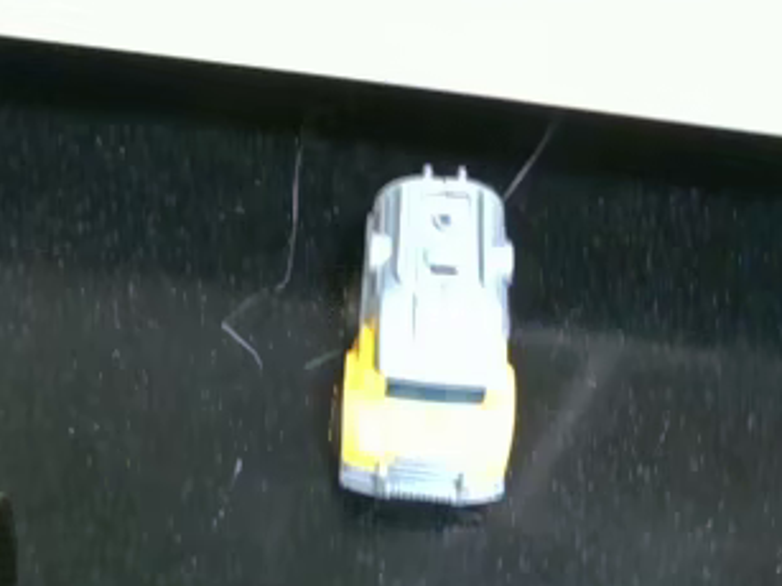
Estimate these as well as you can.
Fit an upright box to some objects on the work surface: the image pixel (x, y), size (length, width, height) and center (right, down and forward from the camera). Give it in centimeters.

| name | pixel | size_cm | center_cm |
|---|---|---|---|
| yellow toy car | [429, 375] | [9.7, 5.3, 7.1] | [1.0, 2.2, 28.9] |

